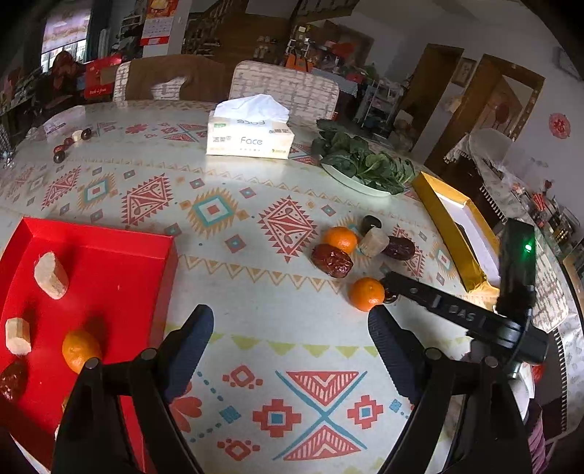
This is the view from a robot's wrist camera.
<question>i need the depth for the pale chunk at 372,242
Measure in millimetres.</question>
<answer>254</answer>
<question>Give the depth of the yellow box at 453,226 relative to the camera. Measure in millimetres.</question>
<answer>337</answer>
<question>Which sits in front relative to the camera, the spot at 234,208 or the red tray at 120,291?</question>
<answer>red tray at 120,291</answer>
<question>Estimate the camera's range to the spot at 326,286. Measure in millimetres.</question>
<answer>228</answer>
<question>Is the spot at 130,86 or the spot at 426,322 the nearer one?</question>
<answer>spot at 426,322</answer>
<question>Checking: how far is the tissue box at 250,140 from my camera right now? Measure in millimetres.</question>
<answer>318</answer>
